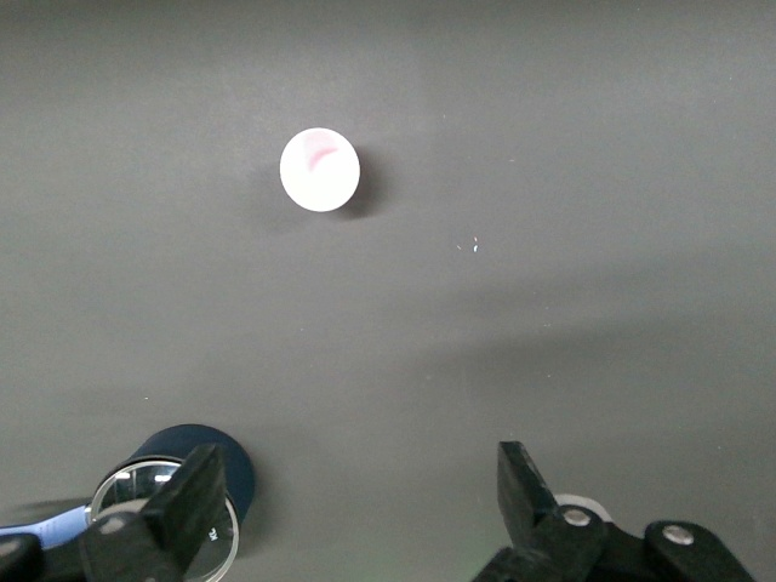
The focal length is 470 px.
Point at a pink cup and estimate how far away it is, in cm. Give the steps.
Pixel: (321, 170)
Opposite edges: (320, 127), (320, 211)
Span in pixels = 211 - 127 = 84 px
Physical span ≈ 8.2 cm
Distance from the camera = focal length · physical span / span in pixels = 470 · 8.2 / 84 = 45.9 cm
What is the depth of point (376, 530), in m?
0.623
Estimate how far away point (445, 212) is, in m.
0.529
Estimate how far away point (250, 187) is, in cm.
52.6
